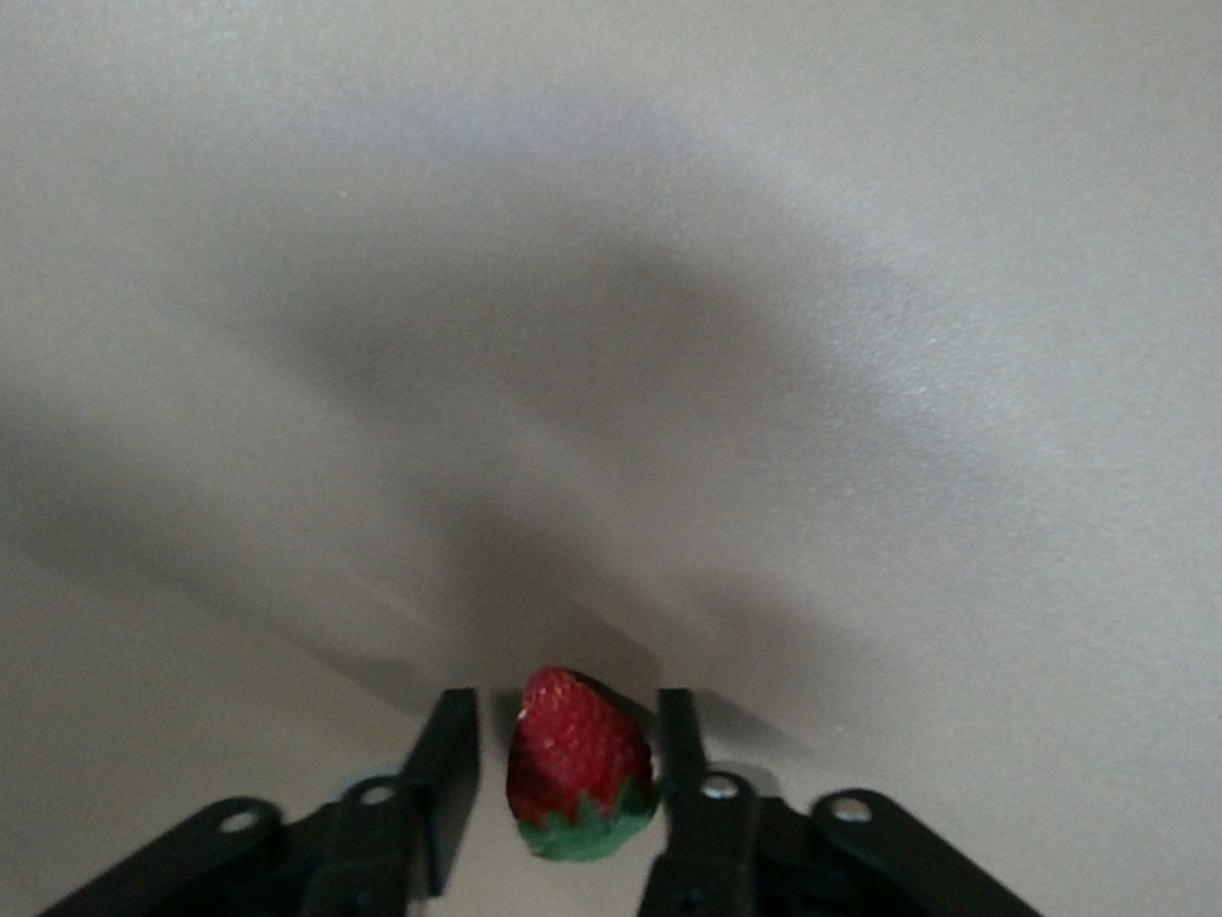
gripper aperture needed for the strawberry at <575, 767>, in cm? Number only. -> 2.8
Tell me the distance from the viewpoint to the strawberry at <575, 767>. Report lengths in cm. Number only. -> 13.7
